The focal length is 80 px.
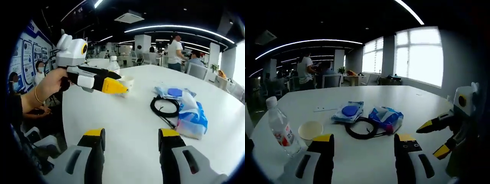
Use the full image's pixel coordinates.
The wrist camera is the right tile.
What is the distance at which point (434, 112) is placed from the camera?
18.05 inches

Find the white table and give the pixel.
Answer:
(359, 168)

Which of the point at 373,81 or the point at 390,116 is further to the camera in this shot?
the point at 373,81

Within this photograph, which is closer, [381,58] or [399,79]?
[399,79]

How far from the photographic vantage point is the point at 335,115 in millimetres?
338

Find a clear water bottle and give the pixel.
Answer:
(279, 128)

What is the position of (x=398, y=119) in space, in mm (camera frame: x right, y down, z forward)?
(135, 93, 317)

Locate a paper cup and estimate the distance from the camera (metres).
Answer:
[311, 131], 0.158 metres

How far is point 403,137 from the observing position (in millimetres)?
86

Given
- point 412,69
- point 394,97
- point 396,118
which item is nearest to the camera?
point 396,118

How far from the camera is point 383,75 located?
12.121 feet

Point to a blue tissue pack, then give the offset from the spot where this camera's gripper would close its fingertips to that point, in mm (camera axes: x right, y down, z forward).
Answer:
(386, 118), offset (83, 36, 193)

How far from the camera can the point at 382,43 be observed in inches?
138.24

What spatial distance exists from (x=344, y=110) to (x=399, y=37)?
12.076 feet

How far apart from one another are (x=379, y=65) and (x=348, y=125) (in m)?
4.087

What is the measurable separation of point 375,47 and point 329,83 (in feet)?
12.368

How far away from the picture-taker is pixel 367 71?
4.866 metres

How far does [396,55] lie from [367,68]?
2.272 meters

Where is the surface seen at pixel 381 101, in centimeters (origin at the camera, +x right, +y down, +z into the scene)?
(11.5, 3.7, 63.4)

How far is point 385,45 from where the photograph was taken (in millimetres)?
3294

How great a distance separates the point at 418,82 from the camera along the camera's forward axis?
208.2 cm

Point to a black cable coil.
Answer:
[362,128]

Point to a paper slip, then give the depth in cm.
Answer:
[323,109], 43.3 cm
